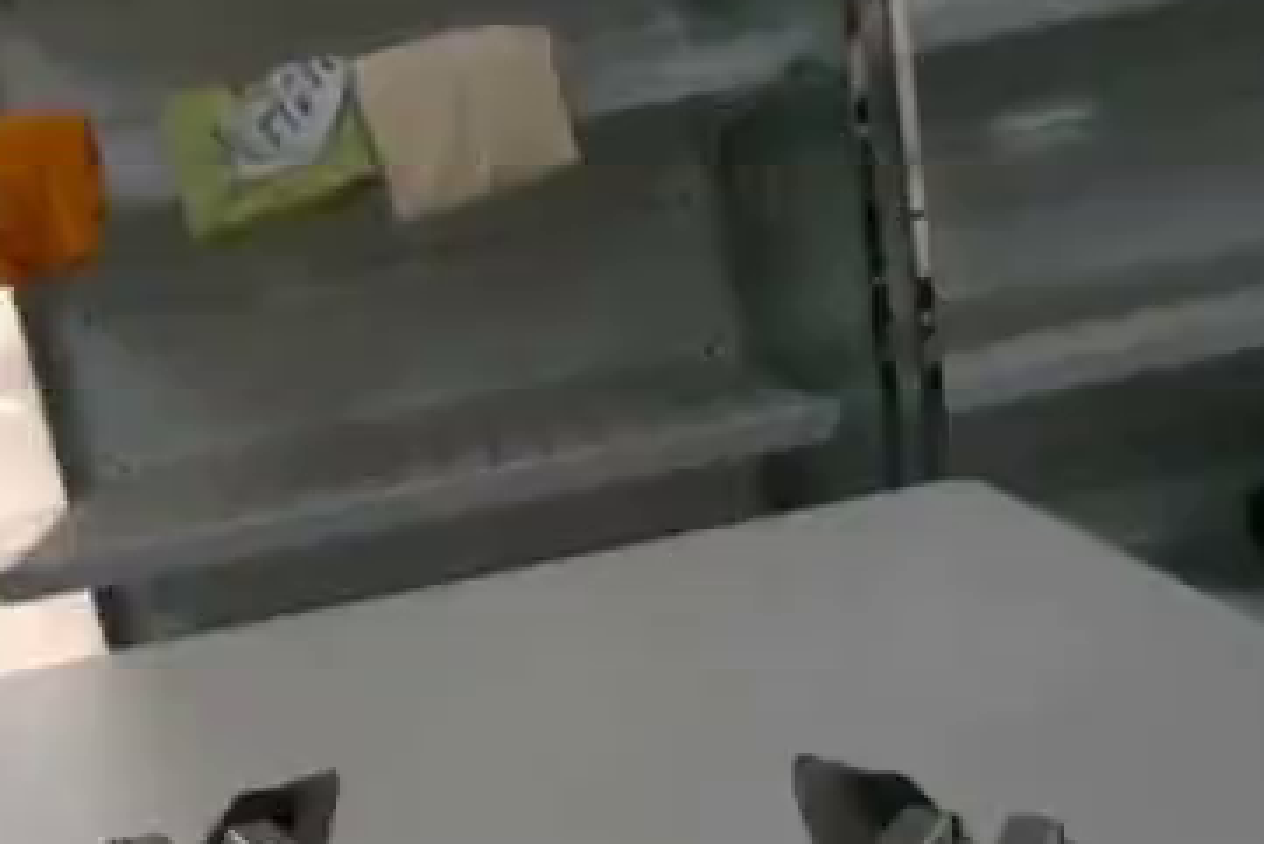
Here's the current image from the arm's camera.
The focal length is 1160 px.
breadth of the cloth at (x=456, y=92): 18cm
